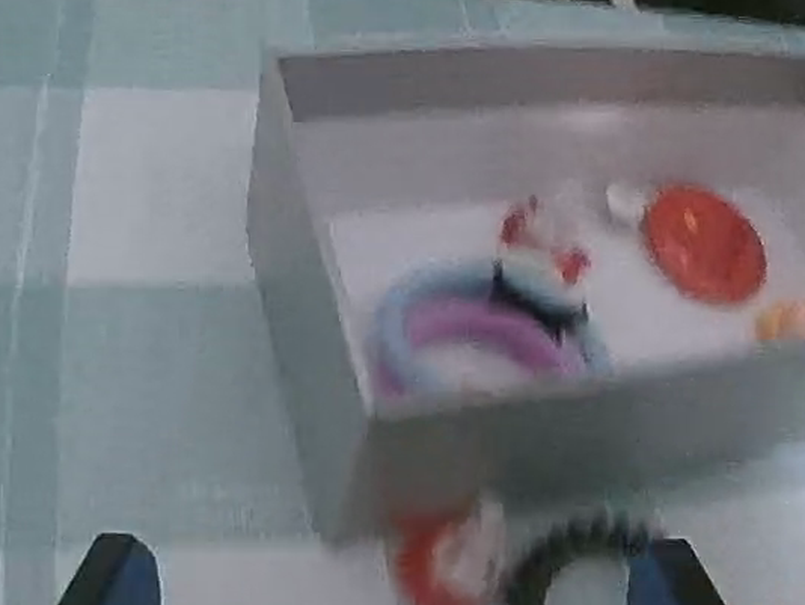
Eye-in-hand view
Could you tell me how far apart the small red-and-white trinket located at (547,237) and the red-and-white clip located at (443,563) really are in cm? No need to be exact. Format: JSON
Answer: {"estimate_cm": 11}
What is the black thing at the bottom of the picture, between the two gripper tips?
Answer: A ridged, coil-like black ring
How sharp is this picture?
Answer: Rather blurry and soft
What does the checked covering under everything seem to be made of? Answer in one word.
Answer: Fabric
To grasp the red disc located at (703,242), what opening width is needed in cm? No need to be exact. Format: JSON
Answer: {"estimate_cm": 4}
